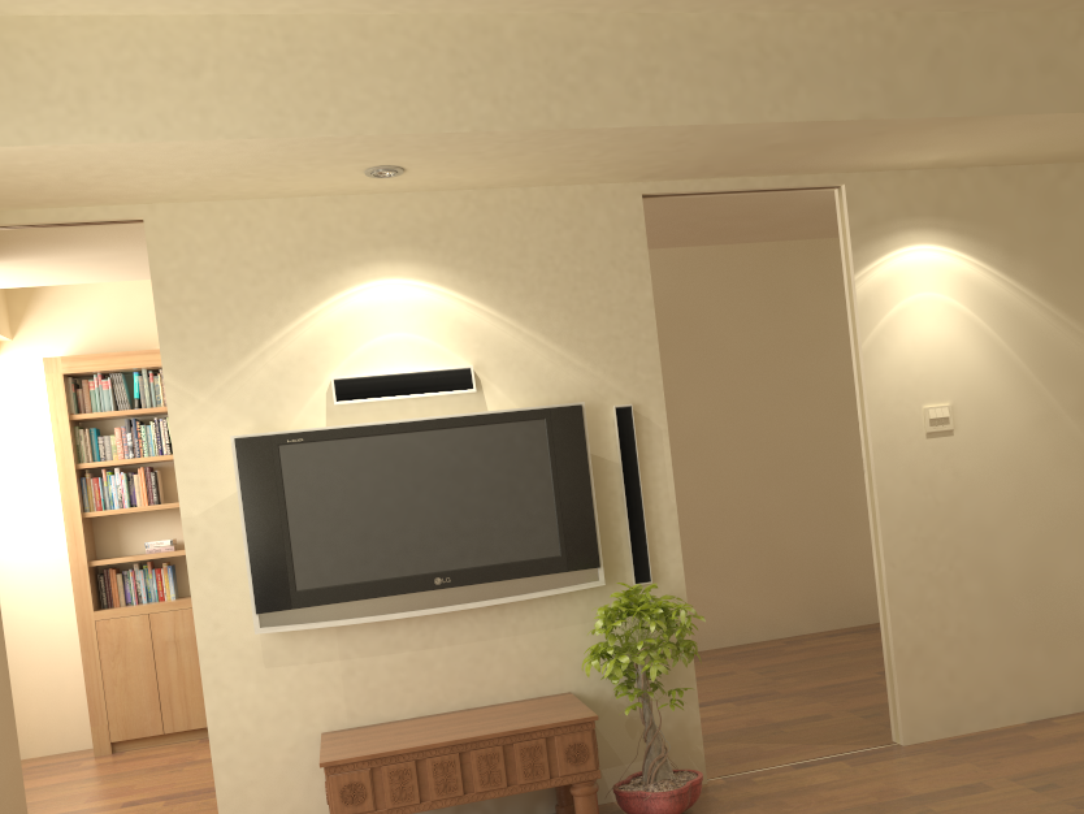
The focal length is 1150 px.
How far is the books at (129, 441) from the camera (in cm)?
726.5
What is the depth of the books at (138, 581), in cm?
731.4
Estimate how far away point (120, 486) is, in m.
7.23
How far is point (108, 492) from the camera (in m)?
7.21
